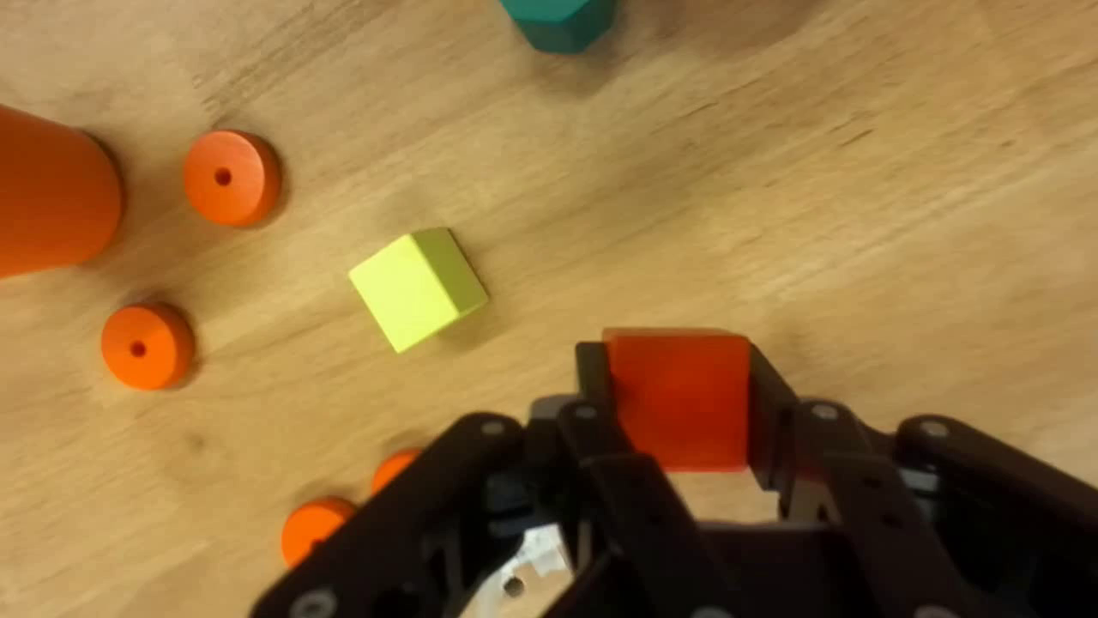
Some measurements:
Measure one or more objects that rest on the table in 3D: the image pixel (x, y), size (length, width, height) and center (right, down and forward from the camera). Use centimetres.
1. yellow cube: [421, 283]; [3.4, 3.4, 2.9]; [-4.5, -0.9, 23.4] cm

